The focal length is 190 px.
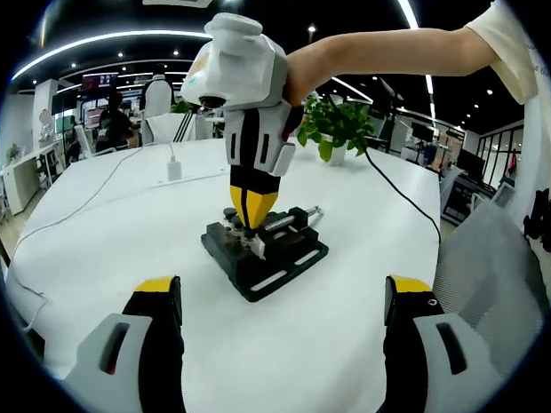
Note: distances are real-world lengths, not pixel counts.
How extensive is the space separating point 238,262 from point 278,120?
0.143m

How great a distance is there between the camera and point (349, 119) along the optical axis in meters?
0.663

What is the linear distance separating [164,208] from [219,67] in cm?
31.9

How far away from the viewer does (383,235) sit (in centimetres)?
33.2

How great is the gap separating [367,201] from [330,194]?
11.0 cm

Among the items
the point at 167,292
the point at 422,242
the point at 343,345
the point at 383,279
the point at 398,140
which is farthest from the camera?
the point at 398,140

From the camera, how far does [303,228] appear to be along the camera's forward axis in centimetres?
29.0

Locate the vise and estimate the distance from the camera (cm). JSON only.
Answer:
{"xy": [286, 259], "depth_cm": 24.7}

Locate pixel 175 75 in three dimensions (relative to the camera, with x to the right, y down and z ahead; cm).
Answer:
(-320.6, -409.3, 422.7)

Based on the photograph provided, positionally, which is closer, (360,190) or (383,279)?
(383,279)

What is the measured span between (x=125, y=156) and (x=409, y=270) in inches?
41.15

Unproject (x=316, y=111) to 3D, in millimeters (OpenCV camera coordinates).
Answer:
(175, -405, 716)

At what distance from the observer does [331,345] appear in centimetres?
14.5

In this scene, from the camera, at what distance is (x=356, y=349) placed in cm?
13.8

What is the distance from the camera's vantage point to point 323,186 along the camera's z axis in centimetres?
53.4

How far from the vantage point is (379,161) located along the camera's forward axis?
3.536 feet

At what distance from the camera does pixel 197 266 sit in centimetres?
22.3

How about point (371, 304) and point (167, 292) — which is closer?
point (167, 292)
